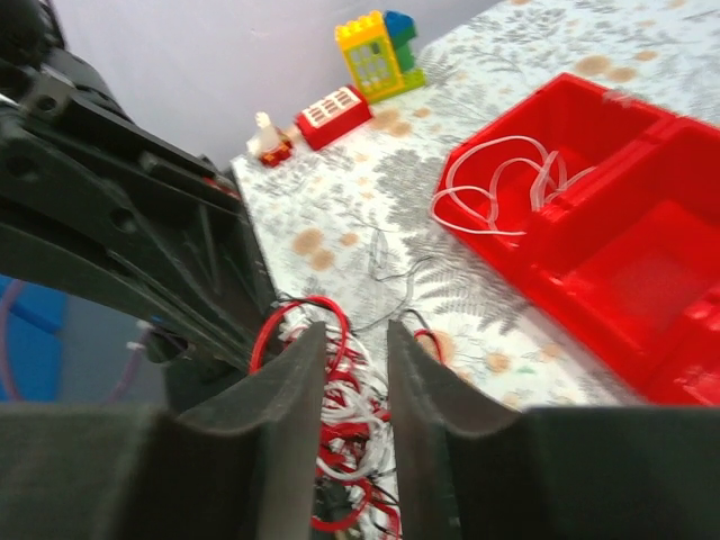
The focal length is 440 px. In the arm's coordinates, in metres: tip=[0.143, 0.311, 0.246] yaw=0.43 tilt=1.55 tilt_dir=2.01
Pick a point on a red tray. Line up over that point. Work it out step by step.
Red tray: pixel (615, 258)
Going straight down, the gripper lands at: (471, 489)
Offset right in the picture: about 0.150 m
Offset up in the picture: about 0.170 m
Picture right, in the arm's axes = (cos(yaw), sin(yaw)) = (cos(0.43), sin(0.43)) = (0.909, 0.417)
Picture up, in the arm's axes = (-sin(yaw), cos(yaw)) = (-0.417, 0.909)
Move = offset right * picture right + offset up * picture up = 0.150 * (0.909, 0.417) + 0.170 * (-0.417, 0.909) = (0.065, 0.217) m
New position = tip + move = (0.143, 0.311) + (0.065, 0.217) = (0.208, 0.528) m
Length of the move = sqrt(0.065^2 + 0.217^2) = 0.227 m
Already lined up (within 0.02 m)? 0.227 >= 0.02, so no
